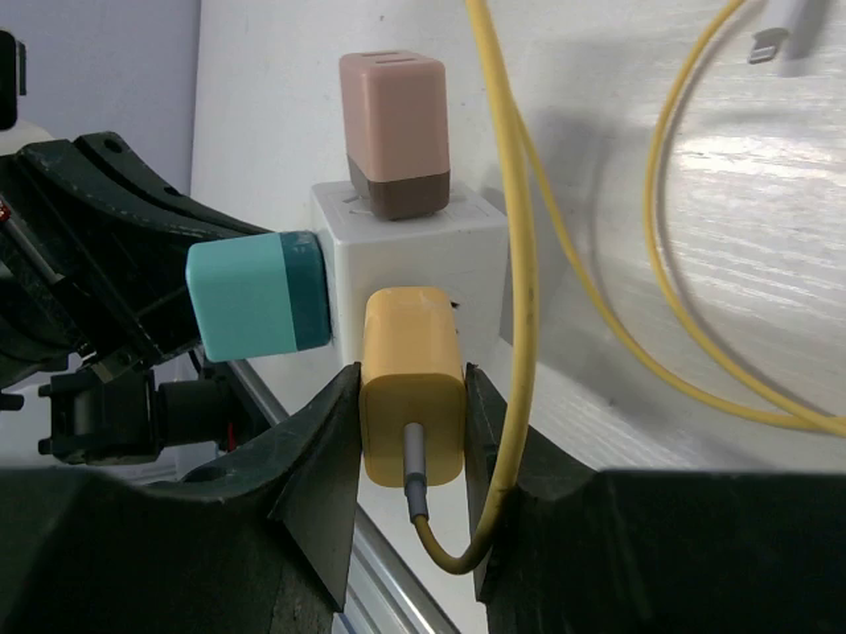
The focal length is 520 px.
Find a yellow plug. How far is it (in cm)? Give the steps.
Location: (413, 379)
Endpoints: (362, 387), (463, 387)
Size in the image = 463 - 362 = 101 px
True size: about 2.4 cm
Depth = focal length * true size / size in the image = 520 * 2.4 / 101 = 12.4 cm
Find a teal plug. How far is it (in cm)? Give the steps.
Location: (257, 287)
Endpoints: (250, 237), (266, 355)
Size in the image = sqrt((266 - 250)^2 + (355 - 237)^2) = 119 px
True size: about 4.2 cm
Depth = focal length * true size / size in the image = 520 * 4.2 / 119 = 18.4 cm
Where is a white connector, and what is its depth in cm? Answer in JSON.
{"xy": [771, 40], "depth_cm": 13.3}
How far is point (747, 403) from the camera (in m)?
0.139
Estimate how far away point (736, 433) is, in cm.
14.1
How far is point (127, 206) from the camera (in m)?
0.212
